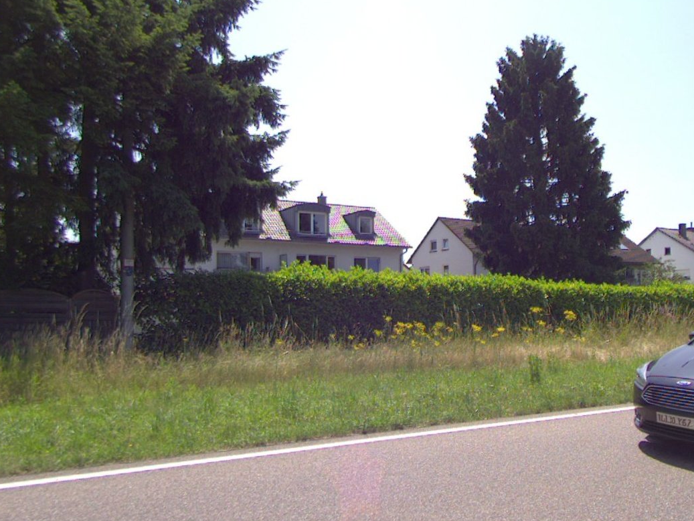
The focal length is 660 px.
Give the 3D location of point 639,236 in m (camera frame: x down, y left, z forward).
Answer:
(-2.72, -34.83, 76.71)

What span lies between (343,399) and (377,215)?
47.6m

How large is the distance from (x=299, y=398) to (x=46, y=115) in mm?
8057

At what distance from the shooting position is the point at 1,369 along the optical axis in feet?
29.5

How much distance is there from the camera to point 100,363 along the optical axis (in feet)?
32.1

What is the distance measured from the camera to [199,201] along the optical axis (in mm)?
17099

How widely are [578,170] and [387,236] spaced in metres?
21.5

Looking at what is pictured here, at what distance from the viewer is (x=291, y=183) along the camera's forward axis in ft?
57.8

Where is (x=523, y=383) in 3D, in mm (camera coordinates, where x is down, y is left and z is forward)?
(1819, -2731, 9995)

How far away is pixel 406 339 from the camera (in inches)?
505

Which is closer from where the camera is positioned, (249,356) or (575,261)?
(249,356)

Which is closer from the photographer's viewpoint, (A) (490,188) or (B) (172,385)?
(B) (172,385)

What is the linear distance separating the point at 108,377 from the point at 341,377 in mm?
3358

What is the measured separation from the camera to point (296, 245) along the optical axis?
160 feet

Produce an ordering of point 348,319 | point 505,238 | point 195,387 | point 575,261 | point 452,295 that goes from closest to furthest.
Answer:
point 195,387
point 348,319
point 452,295
point 575,261
point 505,238

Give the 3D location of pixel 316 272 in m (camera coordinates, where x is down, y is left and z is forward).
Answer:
(0.33, 0.86, 18.82)

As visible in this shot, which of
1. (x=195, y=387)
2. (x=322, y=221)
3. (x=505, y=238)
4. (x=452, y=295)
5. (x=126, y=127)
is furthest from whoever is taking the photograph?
(x=322, y=221)

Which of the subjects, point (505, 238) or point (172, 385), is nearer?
point (172, 385)

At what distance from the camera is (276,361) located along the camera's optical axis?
436 inches

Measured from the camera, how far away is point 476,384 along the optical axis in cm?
974

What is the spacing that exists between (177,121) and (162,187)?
57.6 inches

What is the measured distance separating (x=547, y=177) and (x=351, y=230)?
18727 millimetres

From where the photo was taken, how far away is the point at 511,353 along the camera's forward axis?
13.1 meters
